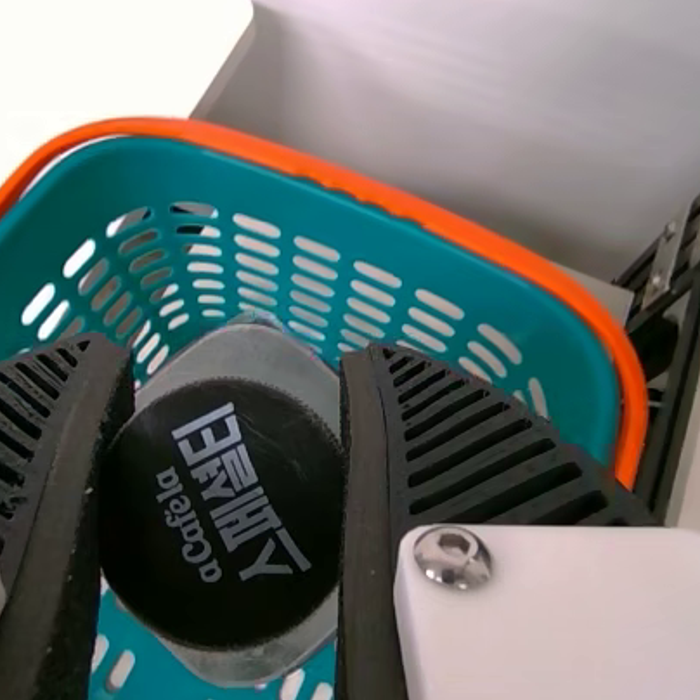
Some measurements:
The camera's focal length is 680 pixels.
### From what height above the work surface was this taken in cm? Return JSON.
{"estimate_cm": 41.1}

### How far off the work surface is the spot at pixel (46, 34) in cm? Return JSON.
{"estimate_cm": 0.0}

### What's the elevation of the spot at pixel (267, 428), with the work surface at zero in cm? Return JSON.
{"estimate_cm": 31.2}

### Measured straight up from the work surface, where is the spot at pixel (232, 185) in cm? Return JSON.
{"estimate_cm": 13.7}

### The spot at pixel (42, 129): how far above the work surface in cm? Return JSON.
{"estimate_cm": 0.0}

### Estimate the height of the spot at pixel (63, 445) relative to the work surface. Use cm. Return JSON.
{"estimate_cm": 32.0}

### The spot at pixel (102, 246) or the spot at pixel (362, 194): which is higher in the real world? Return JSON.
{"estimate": "spot at pixel (362, 194)"}

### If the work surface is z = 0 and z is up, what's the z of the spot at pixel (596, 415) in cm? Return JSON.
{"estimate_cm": 16.8}

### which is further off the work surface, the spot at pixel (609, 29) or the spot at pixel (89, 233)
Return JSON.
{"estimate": "spot at pixel (89, 233)"}

